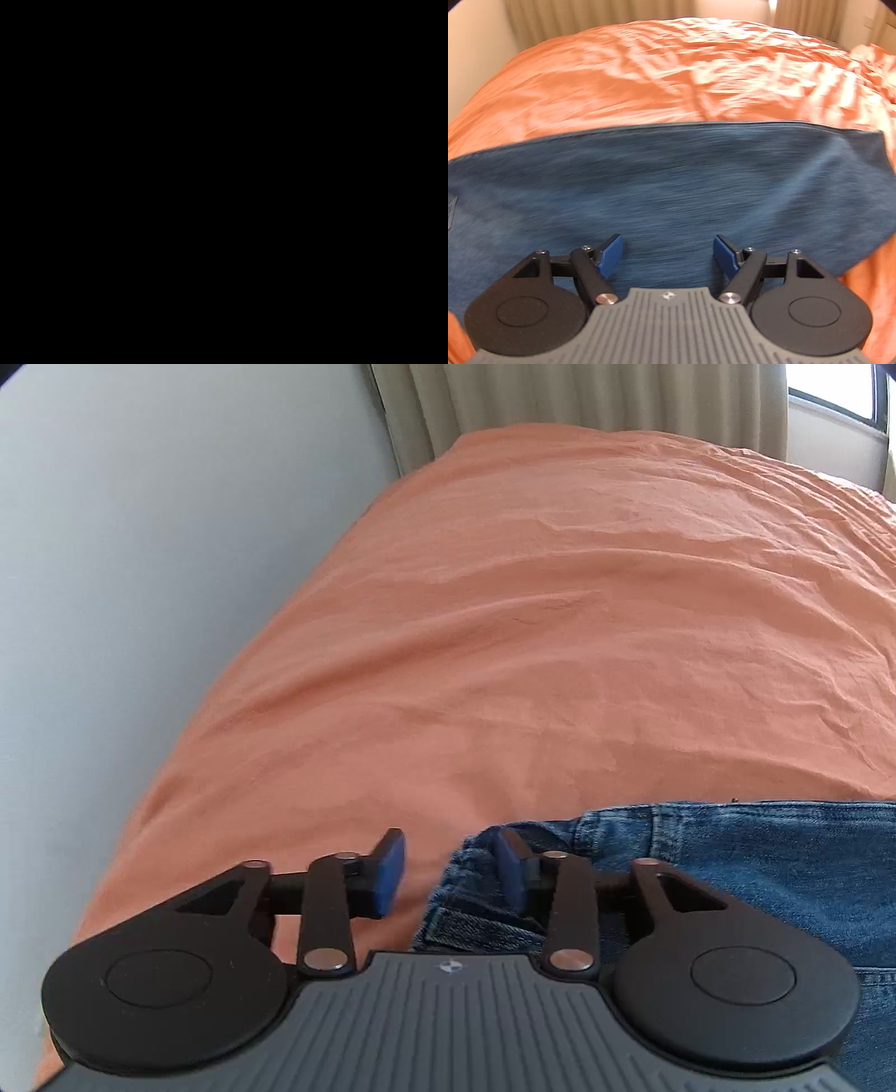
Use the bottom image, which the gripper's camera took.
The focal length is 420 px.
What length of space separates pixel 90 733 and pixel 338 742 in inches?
24.44

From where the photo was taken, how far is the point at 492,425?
43.98 inches

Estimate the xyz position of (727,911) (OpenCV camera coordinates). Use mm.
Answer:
(55, 34, 65)

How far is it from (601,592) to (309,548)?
969 millimetres

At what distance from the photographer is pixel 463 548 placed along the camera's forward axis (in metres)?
0.347

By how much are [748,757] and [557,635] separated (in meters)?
0.141

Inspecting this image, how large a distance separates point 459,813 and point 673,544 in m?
0.298

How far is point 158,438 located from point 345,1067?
3.142ft

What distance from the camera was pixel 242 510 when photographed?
2.533ft

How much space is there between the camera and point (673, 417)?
883mm

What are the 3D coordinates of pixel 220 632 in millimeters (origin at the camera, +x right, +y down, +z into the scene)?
(-499, -229, 786)

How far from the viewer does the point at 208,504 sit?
67.9 cm

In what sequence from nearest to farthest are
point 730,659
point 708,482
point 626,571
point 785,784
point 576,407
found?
point 785,784 → point 730,659 → point 626,571 → point 708,482 → point 576,407

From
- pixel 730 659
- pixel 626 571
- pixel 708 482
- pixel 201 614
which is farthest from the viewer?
pixel 201 614

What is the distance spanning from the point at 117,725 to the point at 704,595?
850 millimetres

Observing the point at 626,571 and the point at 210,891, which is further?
the point at 626,571

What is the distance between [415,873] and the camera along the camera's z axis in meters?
0.179

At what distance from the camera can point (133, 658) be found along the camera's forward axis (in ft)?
1.940

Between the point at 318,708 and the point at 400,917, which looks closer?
the point at 400,917

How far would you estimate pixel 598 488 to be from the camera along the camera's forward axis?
40.7 cm

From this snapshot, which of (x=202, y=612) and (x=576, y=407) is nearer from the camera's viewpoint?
(x=202, y=612)

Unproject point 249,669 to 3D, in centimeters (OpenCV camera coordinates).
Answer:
(-15.4, -5.3, 29.2)

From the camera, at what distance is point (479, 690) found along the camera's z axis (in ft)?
0.798
